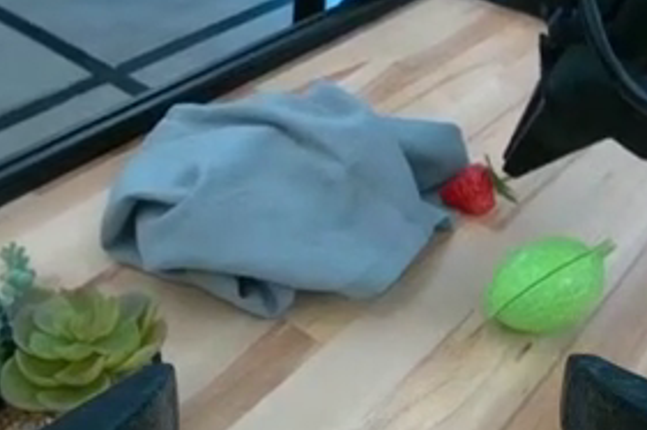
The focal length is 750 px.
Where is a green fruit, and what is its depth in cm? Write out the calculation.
Location: (544, 293)
Edge pixels: (494, 280), (602, 291)
Apparent span = √((602 - 494)² + (291 - 280)²) = 109 px
Real span ≈ 5.5 cm
Distance from the camera = focal length × real span / apparent span = 750 × 5.5 / 109 = 37.8 cm
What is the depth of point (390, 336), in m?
0.409
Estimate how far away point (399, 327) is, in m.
0.414
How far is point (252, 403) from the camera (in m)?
0.372
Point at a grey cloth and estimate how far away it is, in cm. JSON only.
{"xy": [272, 201], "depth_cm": 41.4}
